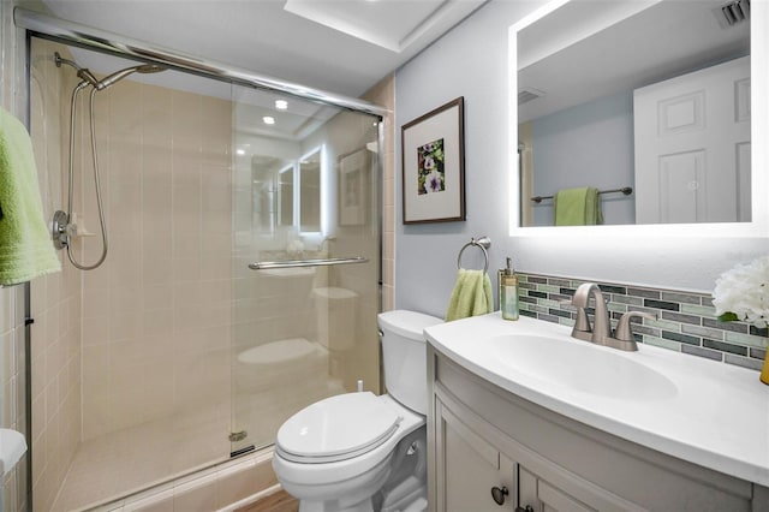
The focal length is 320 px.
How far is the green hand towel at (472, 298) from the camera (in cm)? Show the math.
Edges: (464, 268), (464, 318)
True size ≈ 20.1 cm
Size in the image = 318 - 268 = 50 px
Depth = focal length × true size / size in the image = 320 × 20.1 / 50 = 128.6 cm
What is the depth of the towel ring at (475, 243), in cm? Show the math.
Edges: (484, 236), (484, 271)
True size ≈ 14.7 cm
Size in the image = 271 - 236 = 35 px
Depth = focal length × true size / size in the image = 320 × 14.7 / 35 = 134.4 cm
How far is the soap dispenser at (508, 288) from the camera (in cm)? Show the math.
Edges: (508, 256), (509, 320)
True size ≈ 23.6 cm
Size in the image = √((509 - 508)² + (320 - 256)²) = 64 px
Depth = focal length × true size / size in the image = 320 × 23.6 / 64 = 118.0 cm
